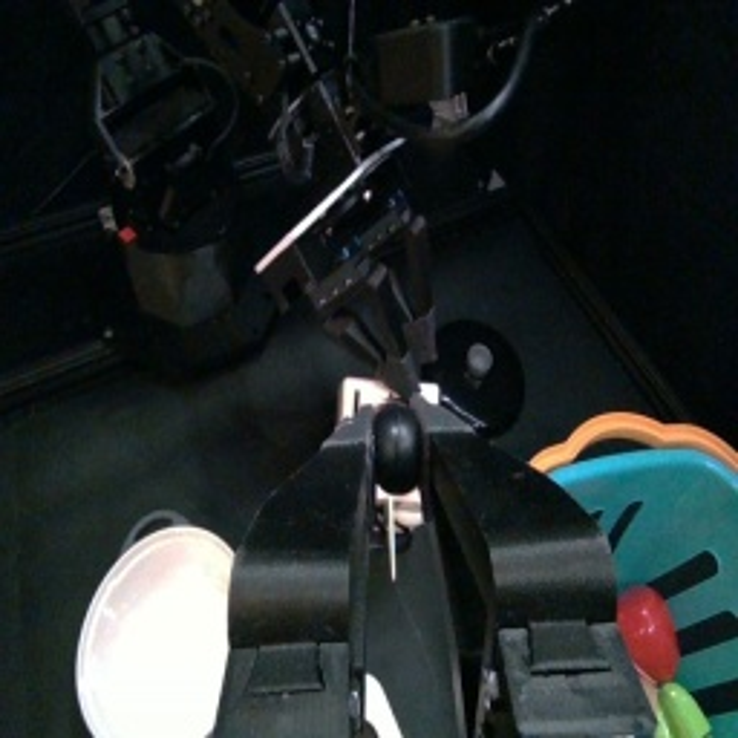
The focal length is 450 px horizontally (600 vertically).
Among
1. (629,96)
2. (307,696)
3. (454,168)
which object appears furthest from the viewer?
(454,168)

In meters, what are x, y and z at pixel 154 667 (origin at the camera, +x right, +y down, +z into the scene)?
(-0.166, 0.172, 0.346)

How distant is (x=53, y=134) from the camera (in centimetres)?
59.3

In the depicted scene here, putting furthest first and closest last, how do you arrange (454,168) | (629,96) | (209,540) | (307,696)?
(454,168), (629,96), (209,540), (307,696)

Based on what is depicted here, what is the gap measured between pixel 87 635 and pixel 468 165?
62.4 centimetres

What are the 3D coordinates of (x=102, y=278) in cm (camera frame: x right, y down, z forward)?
(-32.2, -8.4, 54.3)

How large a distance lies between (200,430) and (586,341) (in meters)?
0.45

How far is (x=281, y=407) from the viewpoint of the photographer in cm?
48.0

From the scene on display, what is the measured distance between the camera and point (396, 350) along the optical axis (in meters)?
0.30

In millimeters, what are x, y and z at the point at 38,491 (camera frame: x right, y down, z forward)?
(-309, 85, 420)

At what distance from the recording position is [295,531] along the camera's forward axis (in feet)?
0.27

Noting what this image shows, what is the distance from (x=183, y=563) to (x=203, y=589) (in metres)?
0.02

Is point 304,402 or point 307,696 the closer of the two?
point 307,696

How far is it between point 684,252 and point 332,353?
1.212 feet

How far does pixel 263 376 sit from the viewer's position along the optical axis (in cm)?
49.9

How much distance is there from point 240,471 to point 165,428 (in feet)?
0.29

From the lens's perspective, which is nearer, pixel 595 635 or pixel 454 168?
pixel 595 635

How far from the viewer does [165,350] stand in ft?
1.62

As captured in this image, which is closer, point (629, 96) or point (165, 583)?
point (165, 583)

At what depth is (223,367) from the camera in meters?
0.50

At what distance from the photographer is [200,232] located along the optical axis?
47.5 centimetres

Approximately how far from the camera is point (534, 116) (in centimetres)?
57.4

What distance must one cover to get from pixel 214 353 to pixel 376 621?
0.892ft
